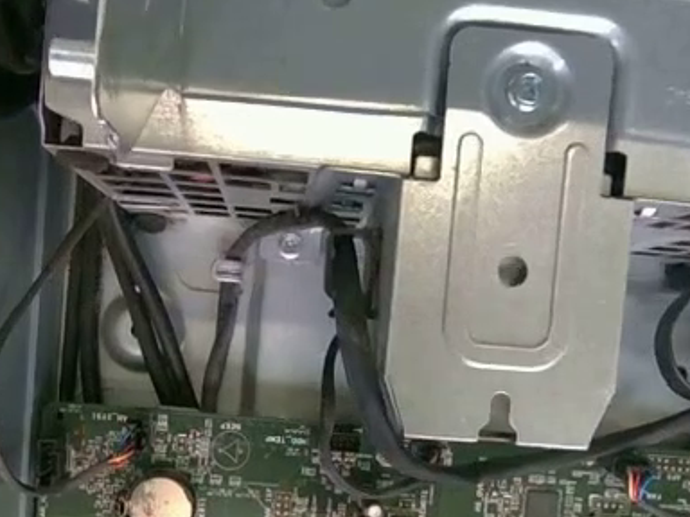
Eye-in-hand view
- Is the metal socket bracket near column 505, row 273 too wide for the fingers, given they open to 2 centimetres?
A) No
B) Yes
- B
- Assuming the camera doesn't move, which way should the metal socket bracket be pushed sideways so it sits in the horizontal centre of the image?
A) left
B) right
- A
